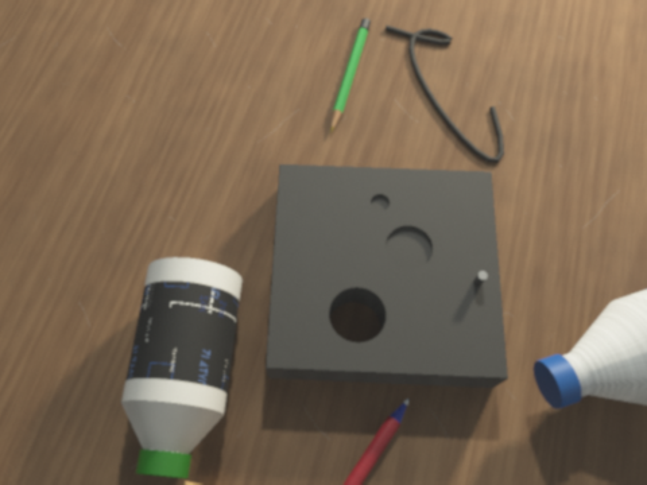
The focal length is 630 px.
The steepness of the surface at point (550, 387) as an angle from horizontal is 89 degrees.
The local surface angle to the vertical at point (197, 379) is 57 degrees.
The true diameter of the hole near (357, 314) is 4 cm.
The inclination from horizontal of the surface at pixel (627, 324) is 44 degrees.
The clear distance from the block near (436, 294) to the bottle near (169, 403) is 2 cm.
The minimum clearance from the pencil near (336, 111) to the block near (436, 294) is 5 cm.
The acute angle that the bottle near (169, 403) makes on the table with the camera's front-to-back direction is 1 degree.
